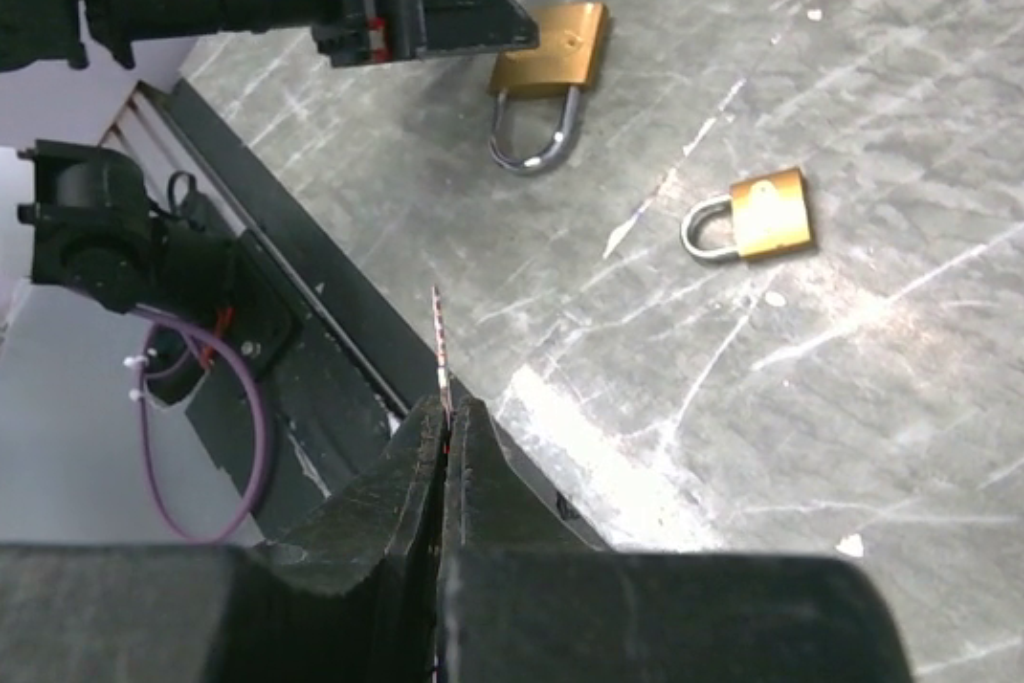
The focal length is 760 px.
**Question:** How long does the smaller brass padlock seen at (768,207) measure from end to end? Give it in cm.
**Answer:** 5.9 cm

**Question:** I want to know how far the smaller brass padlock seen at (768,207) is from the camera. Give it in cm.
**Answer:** 33.4 cm

